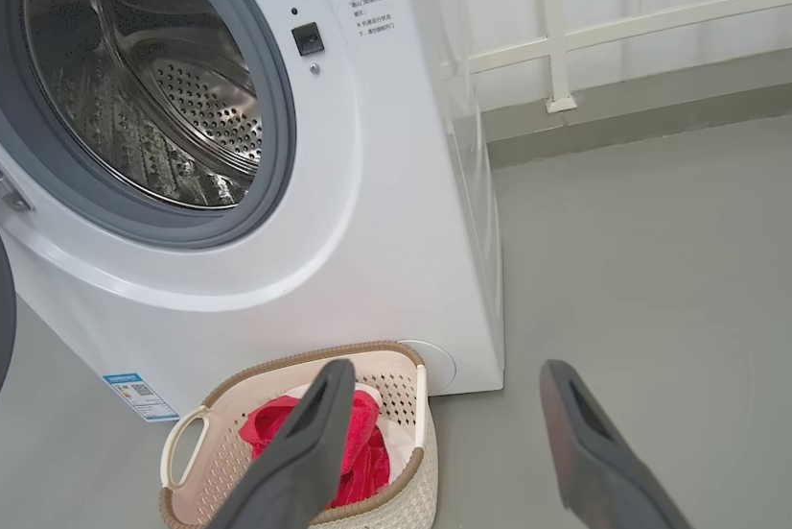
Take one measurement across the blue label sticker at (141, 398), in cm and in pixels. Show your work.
Real size ≈ 10.1 cm
Edges: (117, 374), (164, 420)
Apparent size = √((164 − 117)² + (420 − 374)²) = 66 px
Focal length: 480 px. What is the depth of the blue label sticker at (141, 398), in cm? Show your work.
Depth = focal length × real size / apparent size = 480 × 10.1 / 66 = 73.5 cm
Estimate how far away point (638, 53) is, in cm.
120.7
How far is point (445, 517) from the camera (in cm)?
54.3
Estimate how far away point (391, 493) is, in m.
0.42
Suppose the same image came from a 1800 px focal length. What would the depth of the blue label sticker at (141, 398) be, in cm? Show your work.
Depth = focal length × real size / apparent size = 1800 × 10.1 / 66 = 275.5 cm
